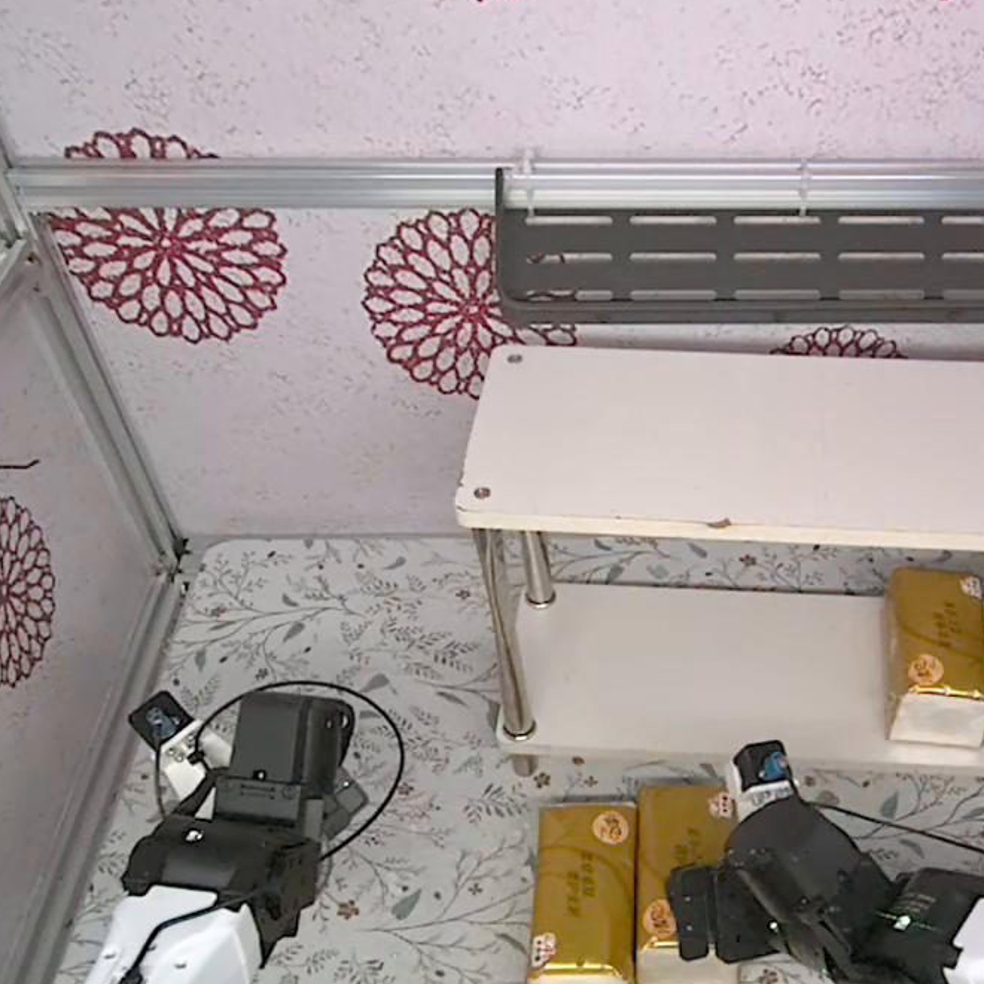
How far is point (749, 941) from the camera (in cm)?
77.1
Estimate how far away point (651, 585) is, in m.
1.209
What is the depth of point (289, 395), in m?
1.137
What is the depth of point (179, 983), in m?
0.512
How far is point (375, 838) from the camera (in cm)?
100.4
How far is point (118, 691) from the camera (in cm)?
117.3
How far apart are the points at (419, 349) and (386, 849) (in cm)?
49.0
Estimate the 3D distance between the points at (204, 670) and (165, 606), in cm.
15.3
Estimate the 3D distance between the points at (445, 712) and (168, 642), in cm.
32.7
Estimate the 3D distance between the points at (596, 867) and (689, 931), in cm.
14.3
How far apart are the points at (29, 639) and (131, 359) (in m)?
0.295
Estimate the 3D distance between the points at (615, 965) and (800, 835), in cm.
26.8
